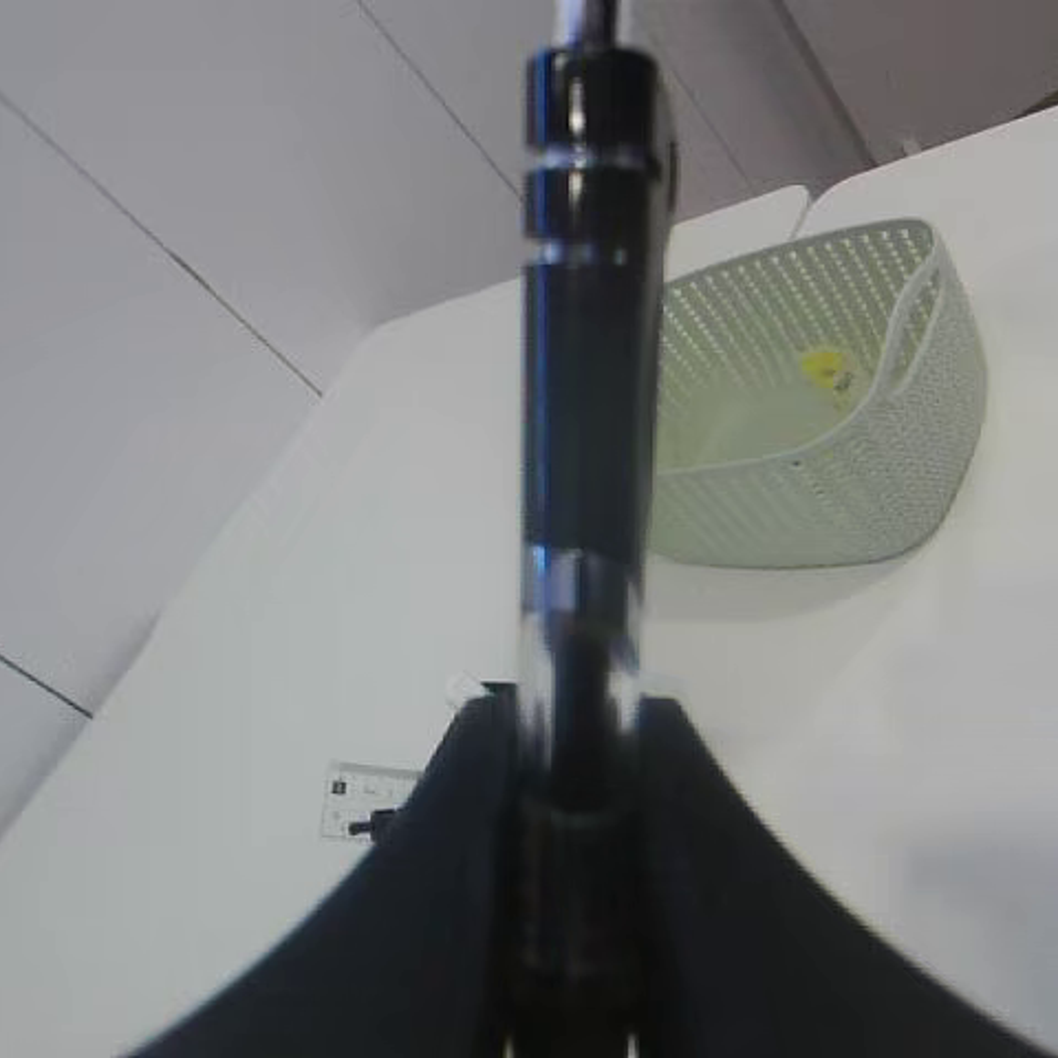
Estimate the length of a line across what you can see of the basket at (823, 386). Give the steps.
True span ≈ 16.9 cm
Opposite edges: (817, 236), (817, 565)
Span in pixels = 565 - 236 = 329 px
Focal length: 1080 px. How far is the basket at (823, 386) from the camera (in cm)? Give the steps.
Depth = focal length × true span / span in pixels = 1080 × 16.9 / 329 = 55.5 cm
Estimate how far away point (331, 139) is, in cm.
118.2
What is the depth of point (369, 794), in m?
0.410
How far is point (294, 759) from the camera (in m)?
0.714
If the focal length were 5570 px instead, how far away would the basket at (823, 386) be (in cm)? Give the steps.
Depth = focal length × true span / span in pixels = 5570 × 16.9 / 329 = 286.1 cm
